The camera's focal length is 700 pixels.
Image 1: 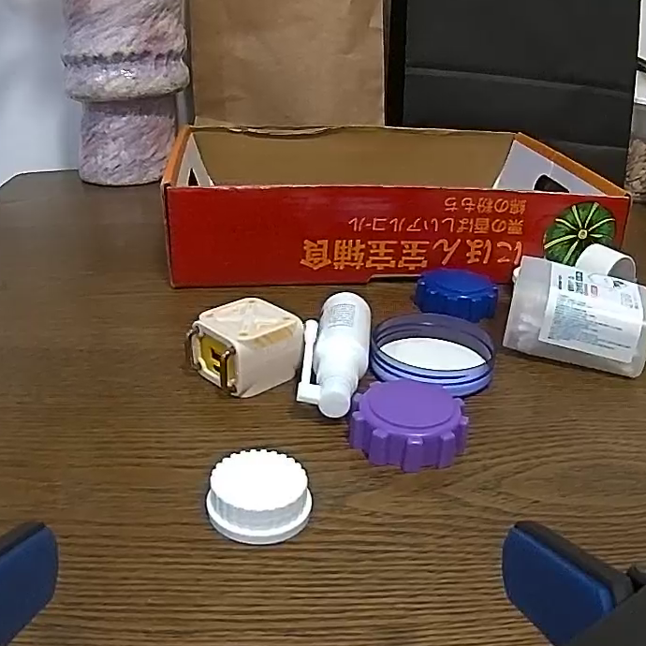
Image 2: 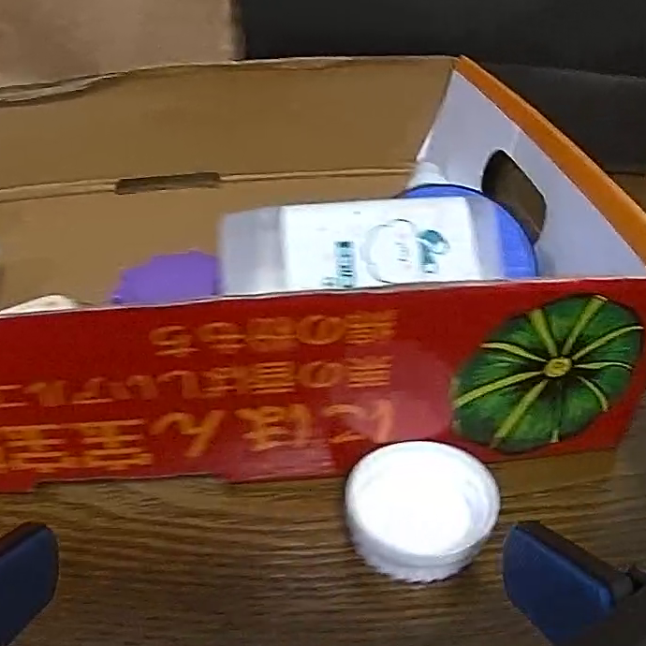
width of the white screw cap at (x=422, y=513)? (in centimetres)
I'd put it at 4.3cm.

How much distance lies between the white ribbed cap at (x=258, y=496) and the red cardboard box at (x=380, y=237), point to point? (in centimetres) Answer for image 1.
My estimate is 25.1cm.

